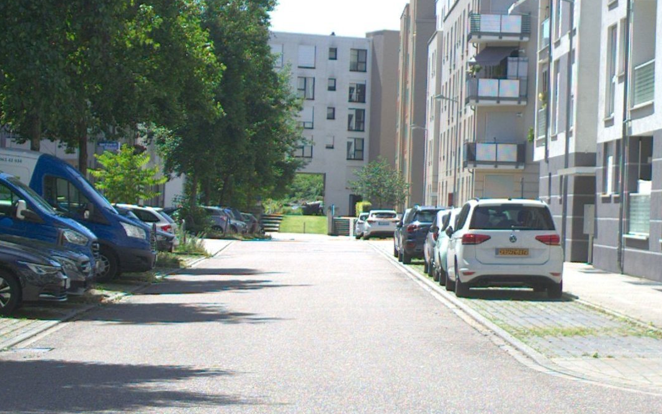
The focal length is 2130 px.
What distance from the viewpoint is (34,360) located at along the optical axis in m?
20.4

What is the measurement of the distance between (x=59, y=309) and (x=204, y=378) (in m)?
11.7

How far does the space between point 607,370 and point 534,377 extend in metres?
0.87

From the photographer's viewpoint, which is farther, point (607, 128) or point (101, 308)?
point (607, 128)

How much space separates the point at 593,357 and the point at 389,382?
3534mm

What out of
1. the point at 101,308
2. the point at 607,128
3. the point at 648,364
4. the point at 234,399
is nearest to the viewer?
the point at 234,399

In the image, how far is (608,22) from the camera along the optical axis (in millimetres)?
58013

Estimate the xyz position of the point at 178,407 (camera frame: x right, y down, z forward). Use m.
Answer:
(-1.10, 1.44, 15.39)

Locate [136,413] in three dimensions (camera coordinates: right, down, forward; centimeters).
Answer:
(-135, 142, 1474)

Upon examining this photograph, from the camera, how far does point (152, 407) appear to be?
1537 cm

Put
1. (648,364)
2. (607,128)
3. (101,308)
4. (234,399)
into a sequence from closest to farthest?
1. (234,399)
2. (648,364)
3. (101,308)
4. (607,128)

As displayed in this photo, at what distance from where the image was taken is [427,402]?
52.5 ft

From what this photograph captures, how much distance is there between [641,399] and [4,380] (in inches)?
204

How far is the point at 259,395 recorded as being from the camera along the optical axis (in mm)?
16637

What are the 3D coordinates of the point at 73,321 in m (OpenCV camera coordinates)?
(-3.30, 1.45, 27.32)

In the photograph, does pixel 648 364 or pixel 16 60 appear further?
pixel 16 60

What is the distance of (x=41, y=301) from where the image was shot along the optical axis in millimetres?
28598

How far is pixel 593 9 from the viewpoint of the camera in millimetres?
60458

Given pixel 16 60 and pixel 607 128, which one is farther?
pixel 607 128

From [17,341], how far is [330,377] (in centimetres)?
635

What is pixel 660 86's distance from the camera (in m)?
47.7

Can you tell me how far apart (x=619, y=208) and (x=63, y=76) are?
78.2 ft

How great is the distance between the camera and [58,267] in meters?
28.4
